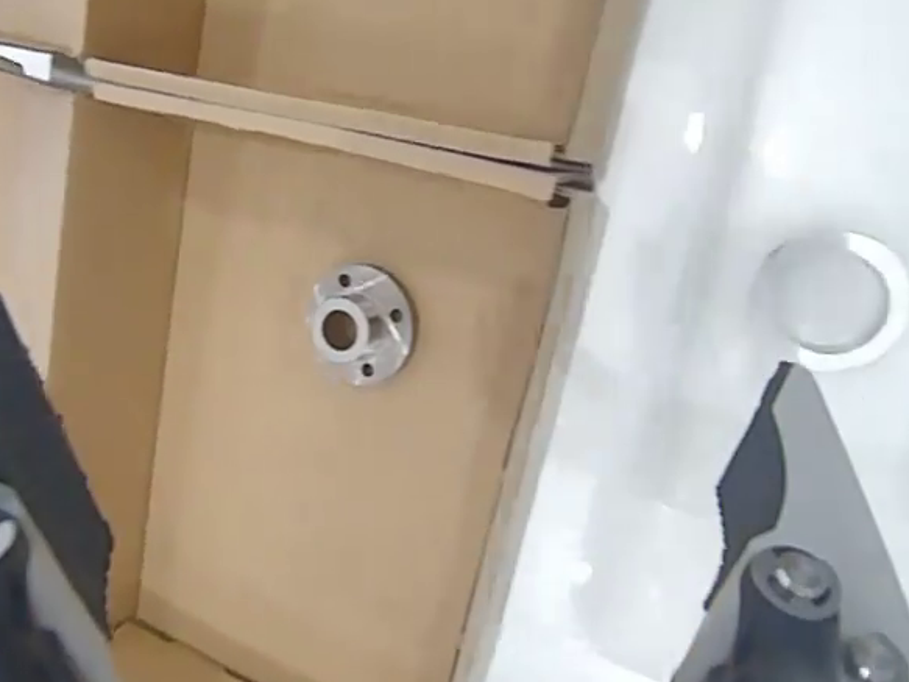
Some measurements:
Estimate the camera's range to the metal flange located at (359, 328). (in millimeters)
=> 329 mm
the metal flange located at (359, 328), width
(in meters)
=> 0.047 m
